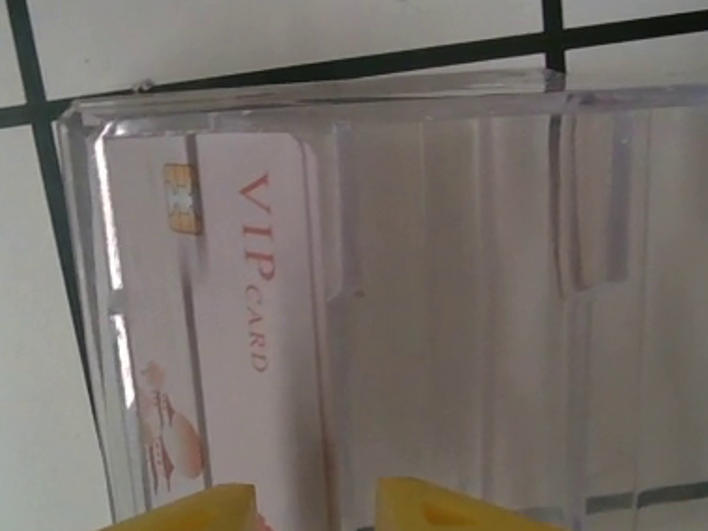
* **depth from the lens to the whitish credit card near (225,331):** 11.5 centimetres.
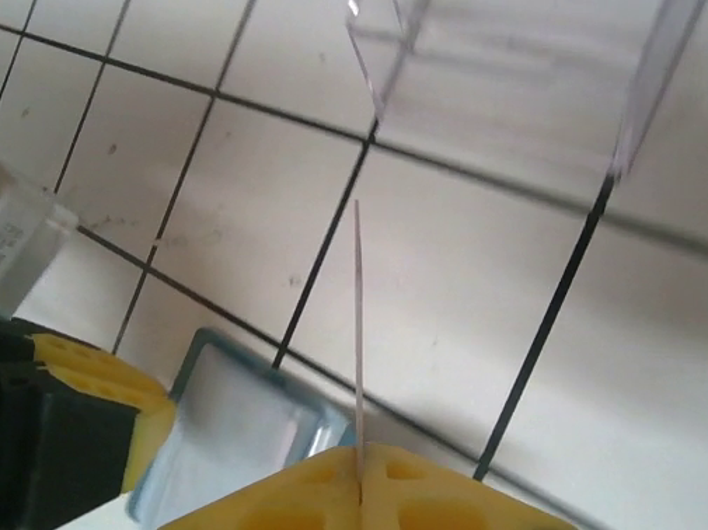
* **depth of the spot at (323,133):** 25.8 centimetres.
